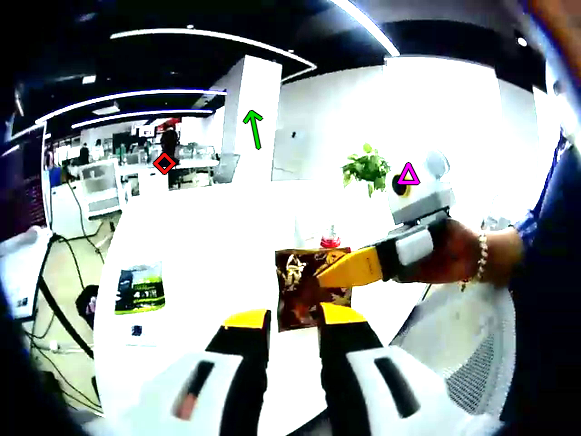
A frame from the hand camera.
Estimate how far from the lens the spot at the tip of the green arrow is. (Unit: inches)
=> It's roughly 106.7 inches from the lens.
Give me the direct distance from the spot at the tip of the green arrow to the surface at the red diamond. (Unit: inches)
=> 62.0 inches or so.
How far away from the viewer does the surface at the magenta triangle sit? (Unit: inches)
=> The camera is 6.7 inches from the surface at the magenta triangle.
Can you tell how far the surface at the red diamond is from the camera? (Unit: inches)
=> It's roughly 79.4 inches from the lens.
